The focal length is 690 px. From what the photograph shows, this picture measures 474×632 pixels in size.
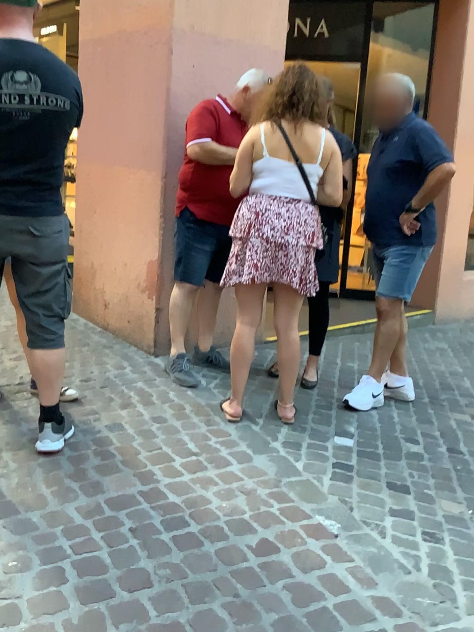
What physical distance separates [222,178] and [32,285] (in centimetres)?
131

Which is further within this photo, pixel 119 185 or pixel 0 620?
pixel 119 185

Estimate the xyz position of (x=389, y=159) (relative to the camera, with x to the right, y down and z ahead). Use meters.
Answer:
(0.79, -0.80, 3.54)

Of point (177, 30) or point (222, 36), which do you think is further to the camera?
point (222, 36)

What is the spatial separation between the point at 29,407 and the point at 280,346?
1189 millimetres

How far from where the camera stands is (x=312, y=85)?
3080 mm

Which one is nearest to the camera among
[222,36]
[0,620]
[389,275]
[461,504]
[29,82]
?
[0,620]

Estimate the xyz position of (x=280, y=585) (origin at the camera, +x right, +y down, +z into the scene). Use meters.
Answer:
(0.12, 0.74, 1.94)

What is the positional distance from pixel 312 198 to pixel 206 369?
3.87 feet

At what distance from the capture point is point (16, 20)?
224 cm

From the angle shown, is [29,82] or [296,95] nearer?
[29,82]

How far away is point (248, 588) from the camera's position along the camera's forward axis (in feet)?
6.28

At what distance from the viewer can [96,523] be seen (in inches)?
85.3

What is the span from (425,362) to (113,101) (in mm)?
2587

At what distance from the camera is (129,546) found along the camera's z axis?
2063mm

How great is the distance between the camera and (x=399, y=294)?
3.64 m

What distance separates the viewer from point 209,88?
3.86 m

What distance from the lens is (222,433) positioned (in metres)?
2.96

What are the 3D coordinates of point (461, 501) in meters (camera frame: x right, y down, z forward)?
(0.82, 0.68, 2.59)

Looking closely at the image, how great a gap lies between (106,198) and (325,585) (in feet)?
9.37

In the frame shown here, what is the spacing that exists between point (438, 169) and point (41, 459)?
7.61 feet

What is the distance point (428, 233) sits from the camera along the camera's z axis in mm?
3535

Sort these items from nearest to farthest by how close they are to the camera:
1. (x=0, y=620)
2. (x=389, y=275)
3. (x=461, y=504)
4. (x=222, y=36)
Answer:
(x=0, y=620)
(x=461, y=504)
(x=389, y=275)
(x=222, y=36)
